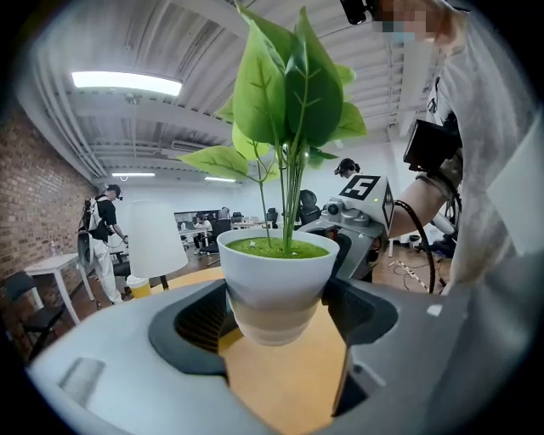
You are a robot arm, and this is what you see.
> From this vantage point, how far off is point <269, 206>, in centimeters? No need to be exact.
I'd say 499 centimeters.
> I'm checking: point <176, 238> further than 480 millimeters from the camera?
no
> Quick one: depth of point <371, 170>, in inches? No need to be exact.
112 inches from the camera.
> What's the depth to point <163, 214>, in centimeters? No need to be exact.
The depth is 26 centimeters.
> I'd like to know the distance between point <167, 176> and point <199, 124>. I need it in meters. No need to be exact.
~3.11 meters
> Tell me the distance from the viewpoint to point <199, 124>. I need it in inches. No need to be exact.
Depth: 72 inches.
